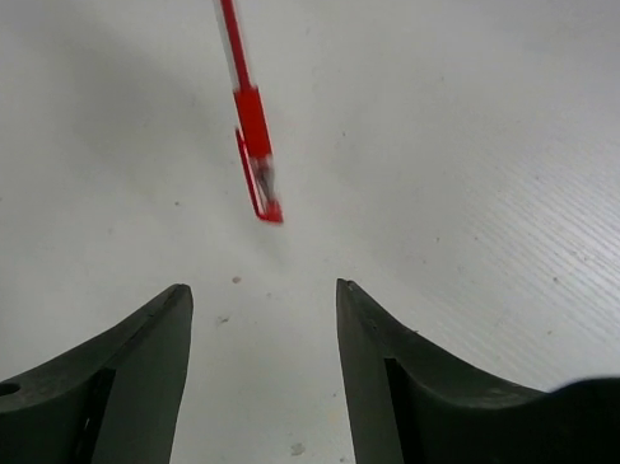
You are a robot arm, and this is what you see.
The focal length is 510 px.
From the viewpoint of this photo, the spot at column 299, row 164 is 0.321 metres away.
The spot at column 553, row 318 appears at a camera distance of 0.268 metres.
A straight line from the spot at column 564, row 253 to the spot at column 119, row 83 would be 0.321 metres long.
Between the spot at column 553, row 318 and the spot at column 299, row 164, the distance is 0.168 metres.
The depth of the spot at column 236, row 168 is 0.333 metres.
